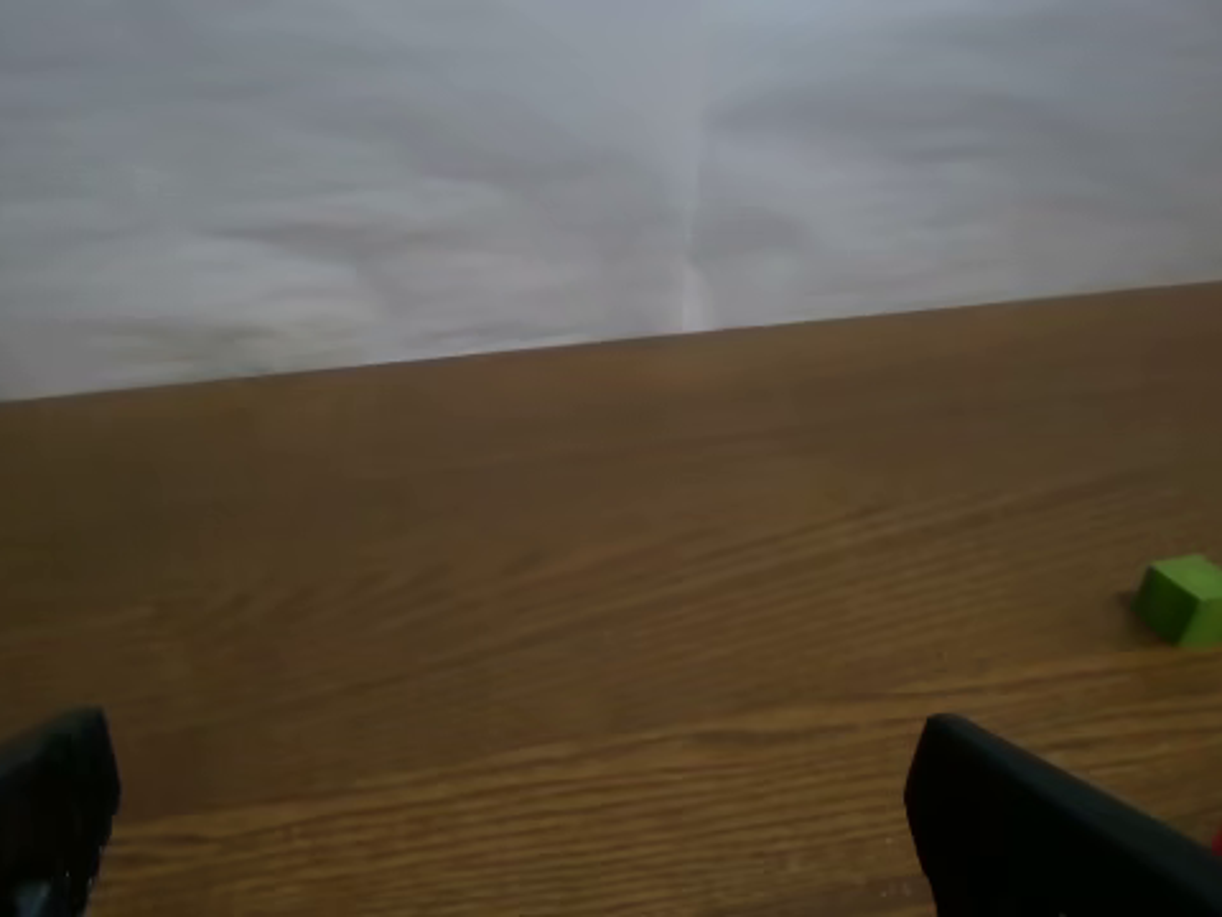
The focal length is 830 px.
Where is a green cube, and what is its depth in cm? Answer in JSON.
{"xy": [1195, 597], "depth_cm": 34.1}
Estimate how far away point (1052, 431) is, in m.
0.516
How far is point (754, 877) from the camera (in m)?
0.263
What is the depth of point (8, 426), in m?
0.571
